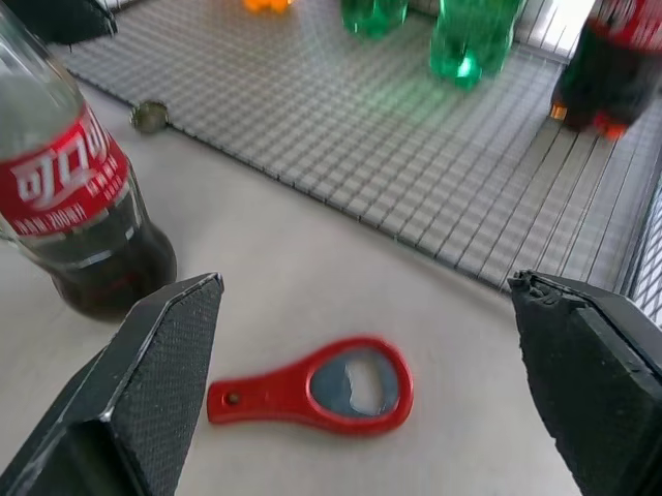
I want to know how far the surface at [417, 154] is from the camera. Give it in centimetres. 27.5 cm.
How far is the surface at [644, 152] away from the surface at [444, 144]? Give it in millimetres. 140 mm.
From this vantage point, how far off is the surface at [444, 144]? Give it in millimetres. 282 mm.
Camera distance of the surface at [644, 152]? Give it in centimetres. 28.1 cm.
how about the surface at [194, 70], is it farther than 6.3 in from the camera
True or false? True.
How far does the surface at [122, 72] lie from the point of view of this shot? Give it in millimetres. 330 mm.
